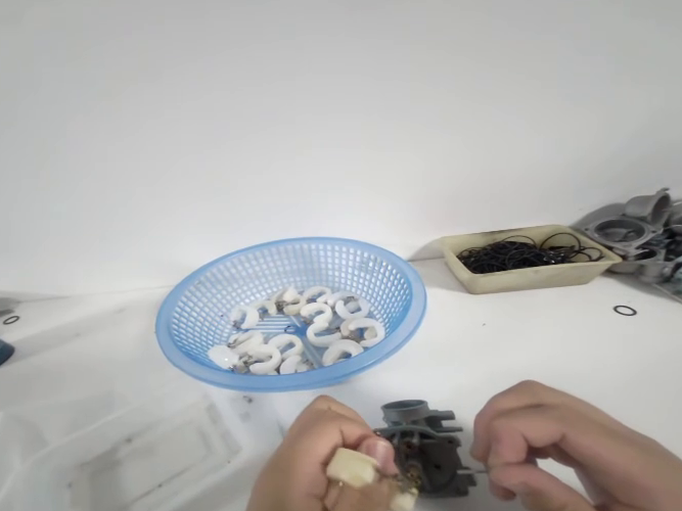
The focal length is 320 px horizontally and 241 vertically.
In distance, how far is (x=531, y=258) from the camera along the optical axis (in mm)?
459

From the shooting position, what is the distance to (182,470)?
9.75 inches

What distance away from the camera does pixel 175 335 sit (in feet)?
0.988

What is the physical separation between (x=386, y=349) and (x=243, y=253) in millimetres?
265

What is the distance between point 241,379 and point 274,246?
0.835 ft

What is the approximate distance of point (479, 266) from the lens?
0.475 meters

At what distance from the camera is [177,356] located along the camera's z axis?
263 millimetres

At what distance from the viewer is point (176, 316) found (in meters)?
0.329

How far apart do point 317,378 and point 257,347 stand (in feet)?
0.425

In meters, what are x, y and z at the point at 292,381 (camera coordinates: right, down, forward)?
(-0.038, 0.132, 0.243)

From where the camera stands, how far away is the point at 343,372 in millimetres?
247

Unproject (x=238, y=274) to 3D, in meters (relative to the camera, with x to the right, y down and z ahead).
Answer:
(-0.143, 0.034, 0.434)

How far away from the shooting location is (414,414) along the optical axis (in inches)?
9.31

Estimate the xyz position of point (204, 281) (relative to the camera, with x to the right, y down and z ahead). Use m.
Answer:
(-0.175, 0.044, 0.394)

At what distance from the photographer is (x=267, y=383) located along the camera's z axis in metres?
0.241

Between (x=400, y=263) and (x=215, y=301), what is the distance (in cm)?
24.4

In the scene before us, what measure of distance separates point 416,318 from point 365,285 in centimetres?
14.9
